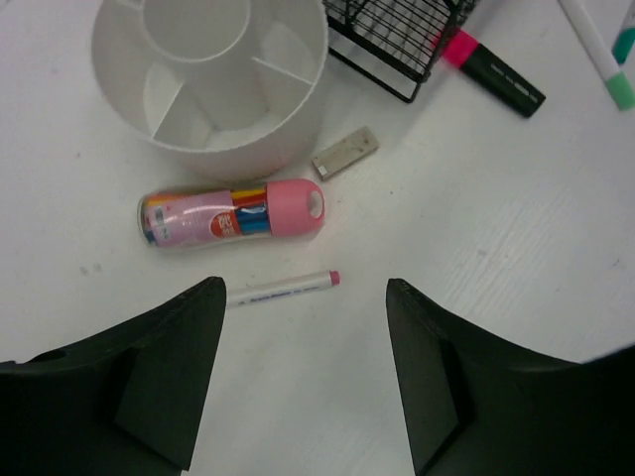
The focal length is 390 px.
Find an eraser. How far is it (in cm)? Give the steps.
Location: (360, 144)
Endpoints: (316, 170), (374, 136)
Size in pixels = √((374 - 316)² + (170 - 136)²) = 67 px
True size ≈ 5.5 cm
Distance = focal length × true size / size in pixels = 390 × 5.5 / 67 = 32.0 cm
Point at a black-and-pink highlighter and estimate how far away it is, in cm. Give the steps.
Location: (463, 54)
Endpoints: (484, 87), (503, 62)
Size in pixels = √((503 - 484)² + (87 - 62)²) = 31 px
True size ≈ 2.5 cm
Distance = focal length × true size / size in pixels = 390 × 2.5 / 31 = 31.5 cm
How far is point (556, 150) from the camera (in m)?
0.322
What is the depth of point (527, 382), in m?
0.050
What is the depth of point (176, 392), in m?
0.102
